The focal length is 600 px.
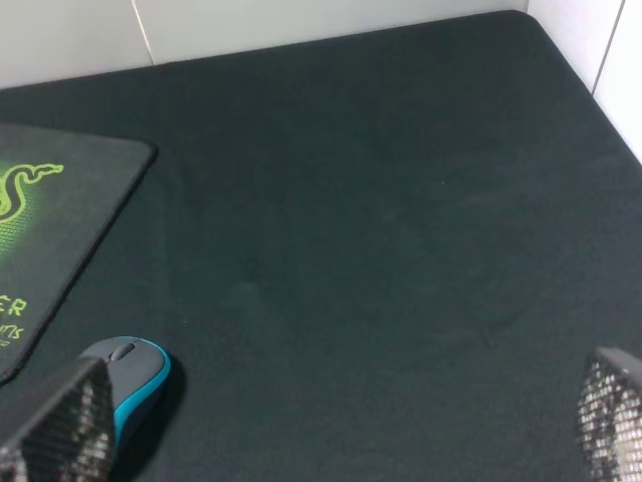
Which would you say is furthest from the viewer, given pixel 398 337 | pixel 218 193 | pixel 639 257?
pixel 218 193

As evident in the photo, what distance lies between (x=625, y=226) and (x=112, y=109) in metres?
0.469

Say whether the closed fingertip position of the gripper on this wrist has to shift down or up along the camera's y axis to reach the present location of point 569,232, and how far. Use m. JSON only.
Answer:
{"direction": "up", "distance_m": 0.040}

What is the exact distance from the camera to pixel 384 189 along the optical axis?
19.57 inches

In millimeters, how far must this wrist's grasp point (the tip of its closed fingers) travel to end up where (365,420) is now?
265

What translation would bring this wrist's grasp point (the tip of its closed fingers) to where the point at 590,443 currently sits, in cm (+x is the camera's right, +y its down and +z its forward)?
(5.0, 0.9, 0.3)

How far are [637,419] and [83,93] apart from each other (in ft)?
2.034

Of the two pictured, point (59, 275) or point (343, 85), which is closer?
point (59, 275)

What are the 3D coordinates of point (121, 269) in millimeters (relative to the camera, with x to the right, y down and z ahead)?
(-151, 19, 465)

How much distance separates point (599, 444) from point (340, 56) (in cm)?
55.9

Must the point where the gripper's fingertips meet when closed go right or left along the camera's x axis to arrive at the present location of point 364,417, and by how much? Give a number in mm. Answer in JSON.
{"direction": "right", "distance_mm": 24}

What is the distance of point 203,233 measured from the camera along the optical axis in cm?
48.2

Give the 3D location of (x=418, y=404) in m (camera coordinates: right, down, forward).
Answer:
(0.062, 0.098, 0.376)

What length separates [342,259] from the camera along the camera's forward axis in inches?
17.82

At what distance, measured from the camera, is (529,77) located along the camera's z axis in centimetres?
57.7

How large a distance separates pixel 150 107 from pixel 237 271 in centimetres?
23.3

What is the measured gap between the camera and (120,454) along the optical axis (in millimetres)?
369

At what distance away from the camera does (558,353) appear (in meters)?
0.391

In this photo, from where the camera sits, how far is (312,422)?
1.228 ft

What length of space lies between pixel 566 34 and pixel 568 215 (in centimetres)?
23.0

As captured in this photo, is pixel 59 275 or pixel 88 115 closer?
pixel 59 275

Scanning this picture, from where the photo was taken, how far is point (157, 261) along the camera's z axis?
46.7 centimetres

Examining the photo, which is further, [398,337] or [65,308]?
[65,308]

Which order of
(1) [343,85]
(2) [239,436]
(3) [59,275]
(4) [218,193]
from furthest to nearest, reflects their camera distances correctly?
(1) [343,85]
(4) [218,193]
(3) [59,275]
(2) [239,436]

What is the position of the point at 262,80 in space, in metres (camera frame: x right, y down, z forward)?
(-0.057, -0.165, 0.610)

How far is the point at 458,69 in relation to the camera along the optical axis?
23.40 inches

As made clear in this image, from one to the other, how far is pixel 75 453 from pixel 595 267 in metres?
0.408
